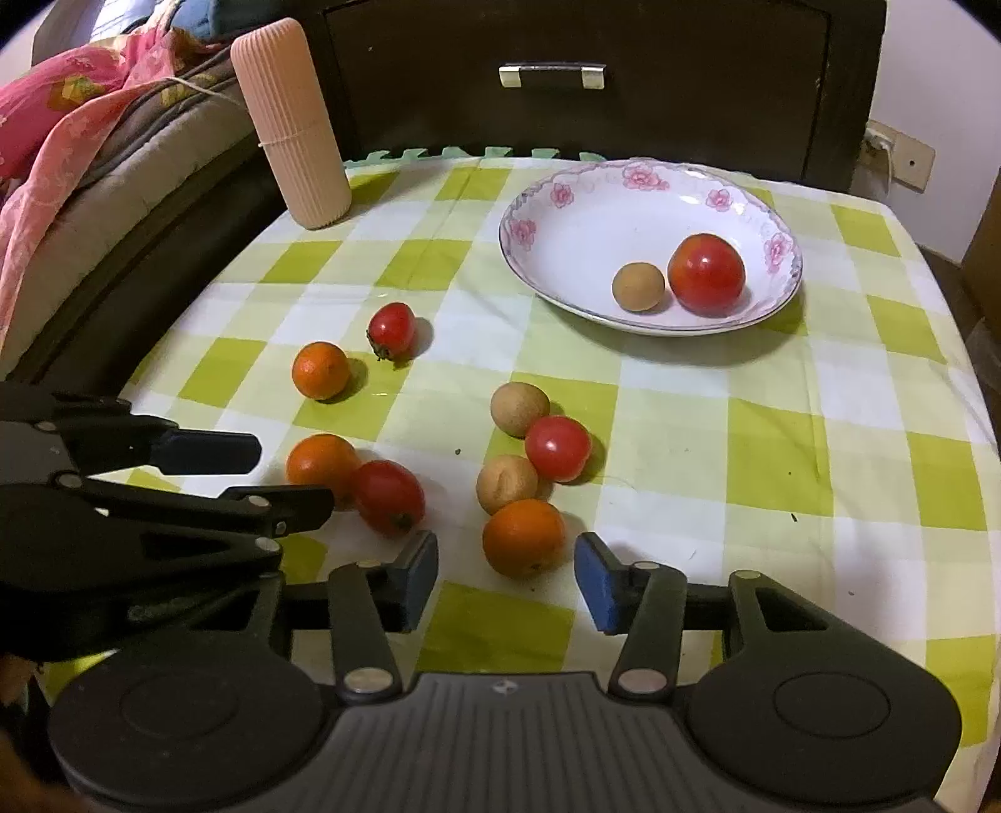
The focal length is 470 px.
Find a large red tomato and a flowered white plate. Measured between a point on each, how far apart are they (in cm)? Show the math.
Large red tomato: at (387, 495), depth ≈ 18.6 cm
Flowered white plate: at (585, 221), depth ≈ 29.5 cm
Gap across the image ≈ 20.1 cm
Depth gap = 29.5 - 18.6 = 10.9 cm
Distance = √(gap across the image² + depth gap²) = √(20.1² + 10.9²) = 22.9 cm
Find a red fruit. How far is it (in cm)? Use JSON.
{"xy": [707, 266], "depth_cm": 21.2}
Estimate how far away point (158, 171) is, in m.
0.27
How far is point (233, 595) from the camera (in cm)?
7.8
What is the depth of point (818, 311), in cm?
23.8
